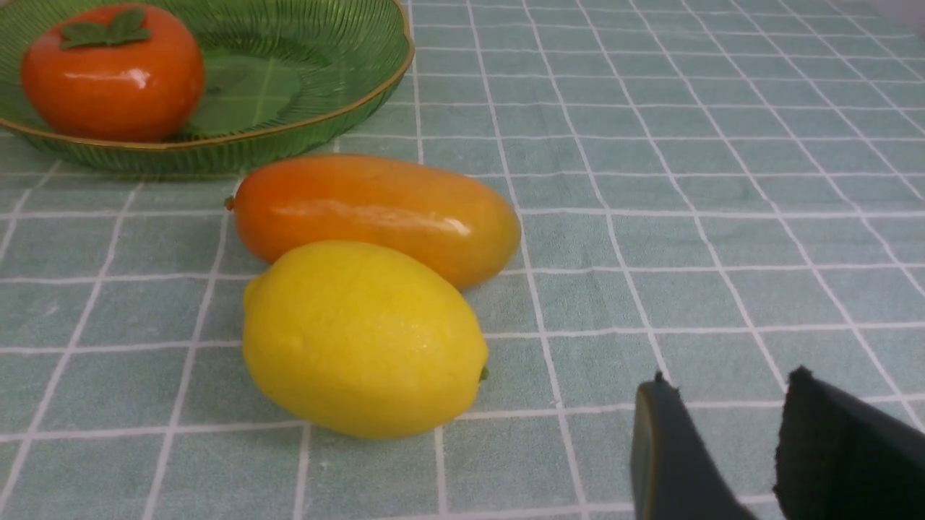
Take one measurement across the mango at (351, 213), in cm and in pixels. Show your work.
Actual size: about 11.9 cm
Edge pixels: (233, 197), (519, 237)
Size in the image = sqrt((519 - 233)^2 + (237 - 197)^2) = 289 px
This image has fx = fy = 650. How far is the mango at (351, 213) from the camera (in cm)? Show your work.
Depth = focal length * actual size / size in the image = 650 * 11.9 / 289 = 26.8 cm
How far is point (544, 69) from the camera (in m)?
0.464
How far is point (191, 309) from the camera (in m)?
0.282
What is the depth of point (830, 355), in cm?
28.7
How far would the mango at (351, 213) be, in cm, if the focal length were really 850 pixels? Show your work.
Depth = focal length * actual size / size in the image = 850 * 11.9 / 289 = 35.0 cm
